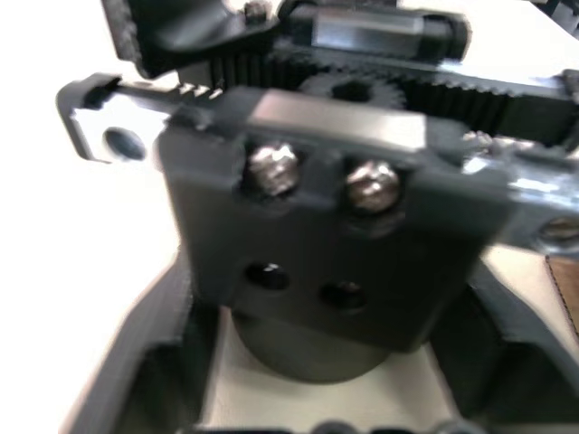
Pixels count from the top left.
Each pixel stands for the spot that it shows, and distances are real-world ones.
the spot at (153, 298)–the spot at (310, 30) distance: 5.5 cm
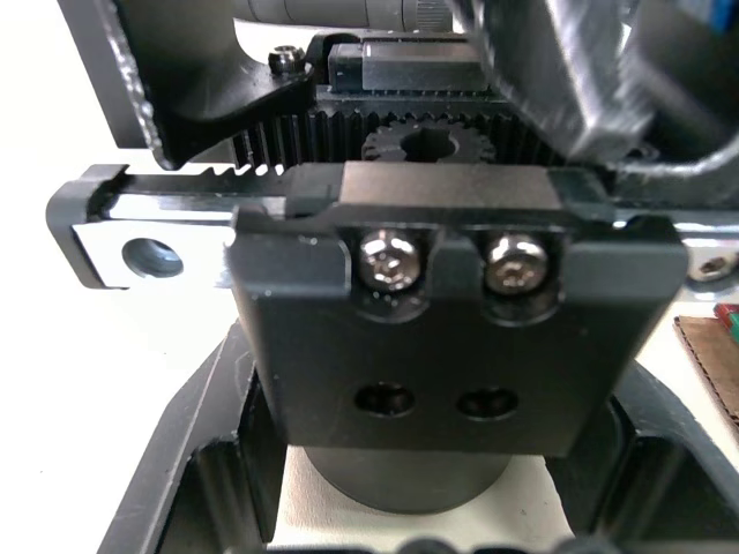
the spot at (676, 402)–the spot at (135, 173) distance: 8.7 cm
